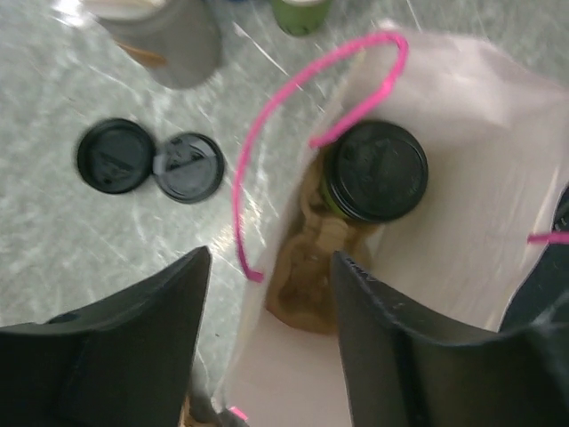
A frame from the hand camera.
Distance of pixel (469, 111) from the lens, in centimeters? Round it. Approximately 23cm.
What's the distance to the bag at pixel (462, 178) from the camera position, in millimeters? Approximately 268mm.
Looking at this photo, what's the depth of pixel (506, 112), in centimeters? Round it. The depth is 21cm.
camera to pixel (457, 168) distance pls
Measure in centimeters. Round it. 28cm from the camera.
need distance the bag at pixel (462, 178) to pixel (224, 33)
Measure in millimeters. Roughly 346mm in a straight line.
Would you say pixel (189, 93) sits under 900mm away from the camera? Yep.
